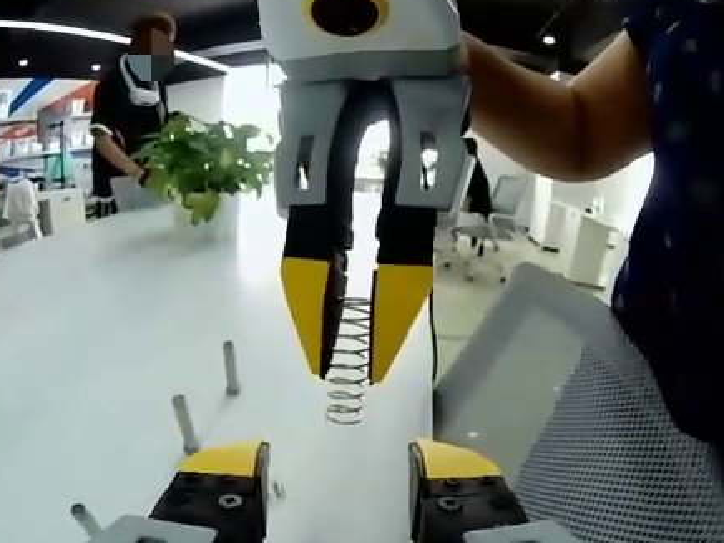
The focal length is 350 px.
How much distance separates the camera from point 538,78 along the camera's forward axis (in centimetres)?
24.5

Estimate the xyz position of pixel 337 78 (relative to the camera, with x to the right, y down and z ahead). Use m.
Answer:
(-0.010, -0.087, 0.142)

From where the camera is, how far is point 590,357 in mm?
211

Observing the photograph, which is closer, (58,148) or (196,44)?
(58,148)

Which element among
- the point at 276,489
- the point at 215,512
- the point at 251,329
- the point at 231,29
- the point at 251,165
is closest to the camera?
the point at 215,512

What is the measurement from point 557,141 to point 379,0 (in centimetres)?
24.3

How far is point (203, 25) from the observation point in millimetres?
3513

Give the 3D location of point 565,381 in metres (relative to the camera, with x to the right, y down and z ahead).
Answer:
(0.154, 0.081, 0.224)

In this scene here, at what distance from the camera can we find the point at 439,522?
0.061 meters

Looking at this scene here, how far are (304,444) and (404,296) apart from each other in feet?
0.693

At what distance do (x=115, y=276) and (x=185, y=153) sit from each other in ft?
1.036

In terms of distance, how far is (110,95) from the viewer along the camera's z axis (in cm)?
102.4

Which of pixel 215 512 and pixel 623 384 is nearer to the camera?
pixel 215 512

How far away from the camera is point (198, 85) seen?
15.586 ft

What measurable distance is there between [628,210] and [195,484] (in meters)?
4.506

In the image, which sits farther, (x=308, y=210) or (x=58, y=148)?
(x=58, y=148)

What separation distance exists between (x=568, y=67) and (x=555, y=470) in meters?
5.409

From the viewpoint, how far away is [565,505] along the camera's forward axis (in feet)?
0.507

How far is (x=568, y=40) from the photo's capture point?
10.419ft

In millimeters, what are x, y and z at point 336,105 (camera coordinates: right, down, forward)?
(-11, -73, 142)

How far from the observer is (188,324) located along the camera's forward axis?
1.461 feet

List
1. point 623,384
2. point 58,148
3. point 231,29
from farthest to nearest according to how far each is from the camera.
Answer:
point 231,29, point 58,148, point 623,384

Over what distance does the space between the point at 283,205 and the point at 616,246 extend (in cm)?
425.2
